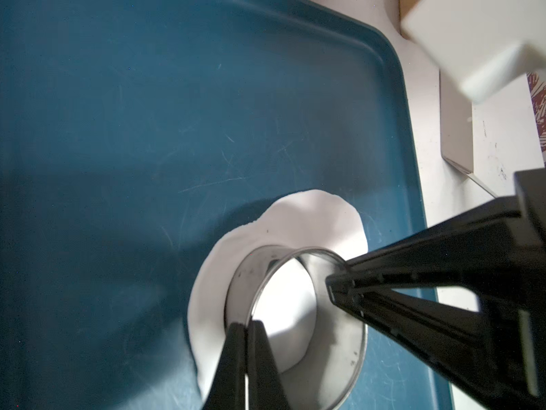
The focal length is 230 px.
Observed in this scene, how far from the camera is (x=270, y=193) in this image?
0.435 feet

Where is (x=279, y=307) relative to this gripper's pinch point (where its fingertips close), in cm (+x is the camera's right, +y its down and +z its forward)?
(1.3, 0.3, 3.1)

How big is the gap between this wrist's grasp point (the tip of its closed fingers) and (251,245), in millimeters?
39

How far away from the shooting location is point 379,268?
0.102 m

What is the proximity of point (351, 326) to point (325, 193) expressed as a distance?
72mm

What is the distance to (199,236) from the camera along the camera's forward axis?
11.0cm

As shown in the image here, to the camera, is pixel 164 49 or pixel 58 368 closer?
pixel 58 368

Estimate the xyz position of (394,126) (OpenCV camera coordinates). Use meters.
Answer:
(0.101, -0.062, 0.204)

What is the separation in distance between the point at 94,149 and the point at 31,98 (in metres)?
0.027

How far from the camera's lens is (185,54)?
0.112 meters

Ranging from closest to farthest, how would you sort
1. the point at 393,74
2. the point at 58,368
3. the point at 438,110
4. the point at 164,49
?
the point at 58,368, the point at 164,49, the point at 393,74, the point at 438,110

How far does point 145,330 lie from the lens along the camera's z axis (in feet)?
0.312

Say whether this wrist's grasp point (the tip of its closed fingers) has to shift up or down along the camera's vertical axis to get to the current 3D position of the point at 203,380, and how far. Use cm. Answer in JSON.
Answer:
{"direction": "down", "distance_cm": 2.7}

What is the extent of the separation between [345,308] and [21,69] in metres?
0.169

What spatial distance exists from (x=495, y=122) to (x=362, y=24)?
0.873 feet

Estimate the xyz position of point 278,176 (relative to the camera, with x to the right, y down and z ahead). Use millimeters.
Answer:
(3, -16, 137)

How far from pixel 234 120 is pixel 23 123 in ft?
0.288

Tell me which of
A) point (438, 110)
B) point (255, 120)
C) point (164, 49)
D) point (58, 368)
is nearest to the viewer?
point (58, 368)

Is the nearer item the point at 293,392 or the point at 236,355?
the point at 236,355

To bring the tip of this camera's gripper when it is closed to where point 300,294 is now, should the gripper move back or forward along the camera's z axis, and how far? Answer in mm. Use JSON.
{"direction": "forward", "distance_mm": 38}

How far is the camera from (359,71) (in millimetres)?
185

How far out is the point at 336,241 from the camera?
0.503ft

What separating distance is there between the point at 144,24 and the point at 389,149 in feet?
0.608

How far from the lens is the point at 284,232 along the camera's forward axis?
0.134 meters

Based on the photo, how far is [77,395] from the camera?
0.082 m

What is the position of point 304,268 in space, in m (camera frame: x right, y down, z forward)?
(0.018, 0.034, 0.136)

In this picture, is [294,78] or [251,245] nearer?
[251,245]
